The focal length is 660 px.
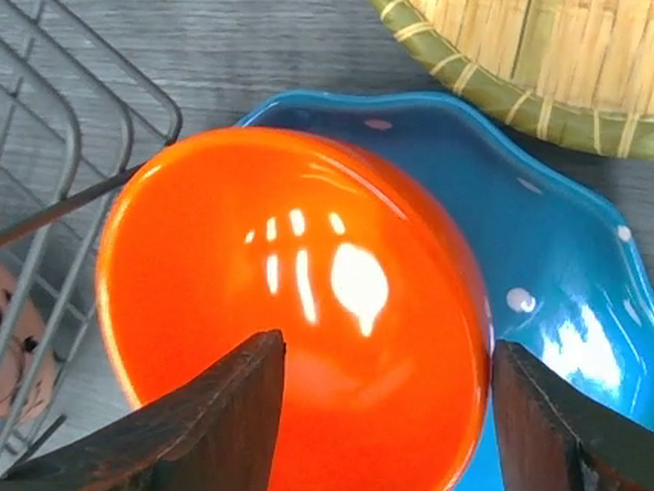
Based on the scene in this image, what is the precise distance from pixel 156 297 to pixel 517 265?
0.346ft

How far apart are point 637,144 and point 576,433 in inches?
3.72

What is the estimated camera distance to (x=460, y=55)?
0.561 ft

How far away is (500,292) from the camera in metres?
0.197

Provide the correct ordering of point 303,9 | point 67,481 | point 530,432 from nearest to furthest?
point 67,481, point 530,432, point 303,9

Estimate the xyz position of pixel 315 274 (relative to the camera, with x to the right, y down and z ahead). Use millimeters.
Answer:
(-3, 9, 193)

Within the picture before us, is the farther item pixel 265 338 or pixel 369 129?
pixel 369 129

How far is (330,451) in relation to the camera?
0.613 ft

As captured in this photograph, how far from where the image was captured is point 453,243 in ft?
0.487

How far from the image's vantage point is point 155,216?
0.594ft

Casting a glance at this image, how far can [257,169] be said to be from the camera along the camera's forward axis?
17.7 centimetres

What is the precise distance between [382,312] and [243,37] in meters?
0.104

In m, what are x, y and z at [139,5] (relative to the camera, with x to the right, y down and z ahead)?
(-0.064, -0.083, 0.240)

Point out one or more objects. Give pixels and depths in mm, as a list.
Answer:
- orange bowl [312,292]: 195 mm

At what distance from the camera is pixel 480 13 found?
17.0 cm

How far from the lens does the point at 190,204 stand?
183 mm

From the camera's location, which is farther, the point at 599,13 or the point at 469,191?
the point at 469,191

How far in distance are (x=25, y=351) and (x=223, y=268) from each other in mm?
118
